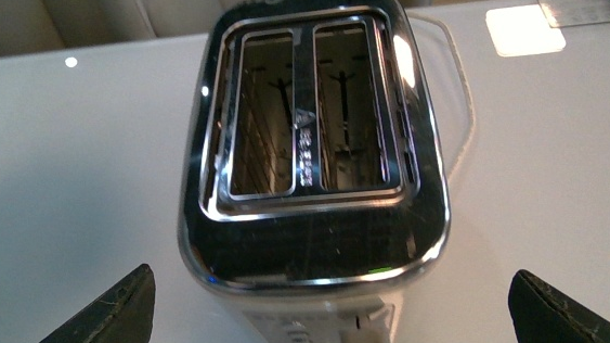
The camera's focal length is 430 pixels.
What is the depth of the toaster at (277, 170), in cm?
24.8
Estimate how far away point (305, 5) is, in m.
0.323
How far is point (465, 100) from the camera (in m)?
0.503
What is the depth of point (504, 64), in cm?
52.8
